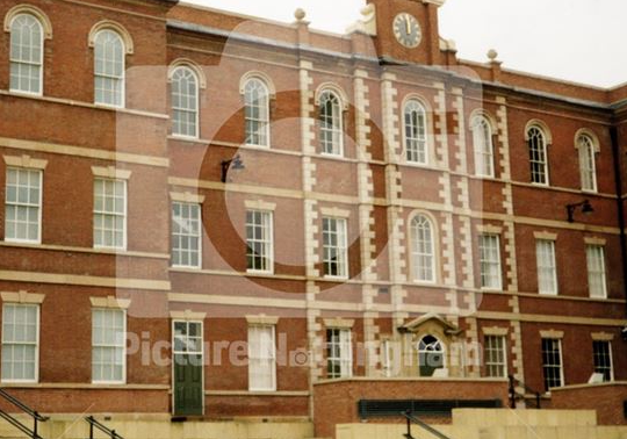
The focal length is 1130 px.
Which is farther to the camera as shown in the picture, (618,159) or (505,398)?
(618,159)

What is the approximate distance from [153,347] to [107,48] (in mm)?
8225

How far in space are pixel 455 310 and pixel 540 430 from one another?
1257 cm

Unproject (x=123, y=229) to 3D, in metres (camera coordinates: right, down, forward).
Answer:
(-5.08, 0.26, 30.15)

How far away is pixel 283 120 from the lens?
3494 cm

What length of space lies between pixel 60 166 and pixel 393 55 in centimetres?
1290

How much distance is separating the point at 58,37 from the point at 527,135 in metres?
18.8

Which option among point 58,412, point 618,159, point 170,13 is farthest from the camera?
point 618,159

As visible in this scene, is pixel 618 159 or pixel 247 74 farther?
pixel 618 159

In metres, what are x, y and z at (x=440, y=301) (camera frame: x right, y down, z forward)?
(4.13, 2.66, 36.83)

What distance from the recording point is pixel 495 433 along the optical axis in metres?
24.2

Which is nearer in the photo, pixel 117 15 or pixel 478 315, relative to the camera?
pixel 117 15

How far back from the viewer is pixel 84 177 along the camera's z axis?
29.7 meters

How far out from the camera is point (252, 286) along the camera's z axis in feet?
109

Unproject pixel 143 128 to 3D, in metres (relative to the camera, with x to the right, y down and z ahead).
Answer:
(-4.66, -2.50, 30.86)

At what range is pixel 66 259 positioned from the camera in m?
29.0

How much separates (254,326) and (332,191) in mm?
5297

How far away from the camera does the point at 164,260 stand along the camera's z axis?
100ft

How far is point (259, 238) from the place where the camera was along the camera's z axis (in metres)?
33.9

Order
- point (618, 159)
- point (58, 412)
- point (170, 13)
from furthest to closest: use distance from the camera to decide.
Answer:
point (618, 159)
point (170, 13)
point (58, 412)

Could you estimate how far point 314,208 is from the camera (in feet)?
115

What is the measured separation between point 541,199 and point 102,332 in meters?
18.7

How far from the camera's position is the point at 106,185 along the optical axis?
30.2 metres
